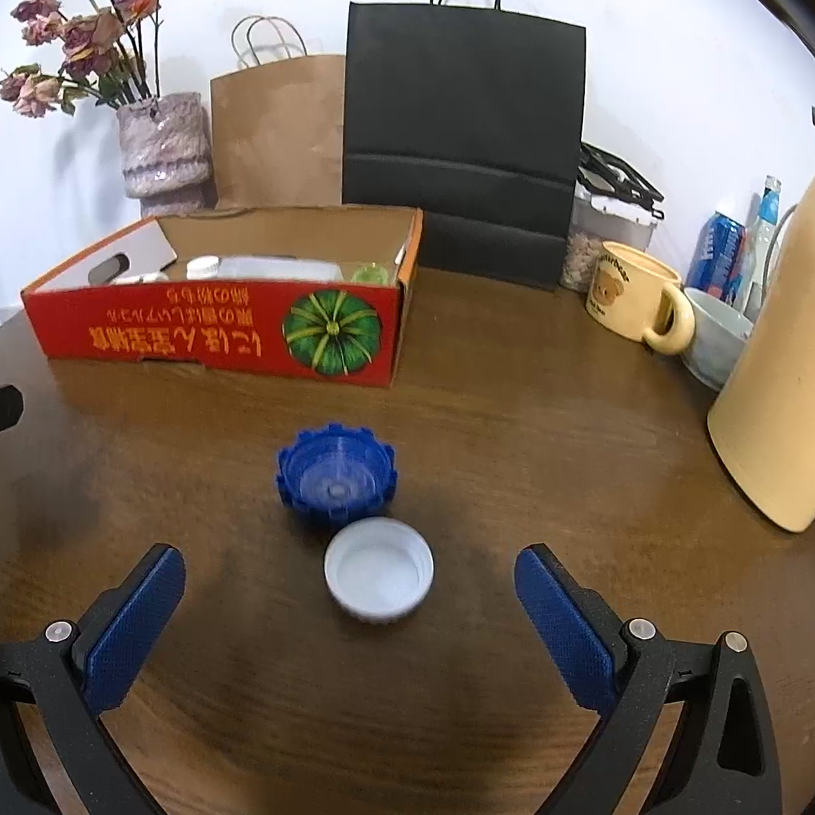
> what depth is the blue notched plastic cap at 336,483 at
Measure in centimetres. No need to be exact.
19
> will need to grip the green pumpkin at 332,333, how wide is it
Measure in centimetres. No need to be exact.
6
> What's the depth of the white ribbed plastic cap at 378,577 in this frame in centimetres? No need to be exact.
14
